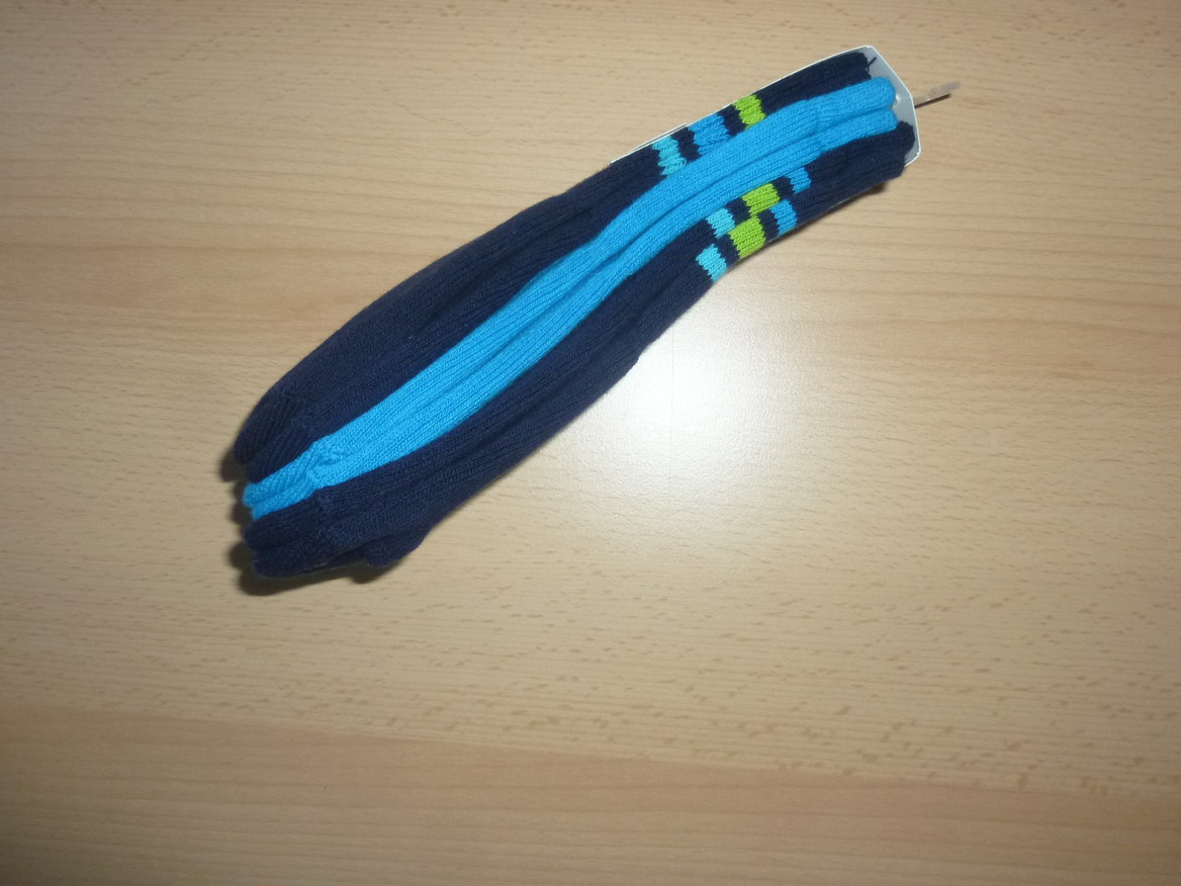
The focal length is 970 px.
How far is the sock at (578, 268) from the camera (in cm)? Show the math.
Edges: (257, 520), (887, 63)
Physical size ~ 31.4 cm
Size in pixels = sqrt((887 - 257)**2 + (520 - 63)**2) = 778 px
Depth = focal length * physical size / size in pixels = 970 * 31.4 / 778 = 39.1 cm
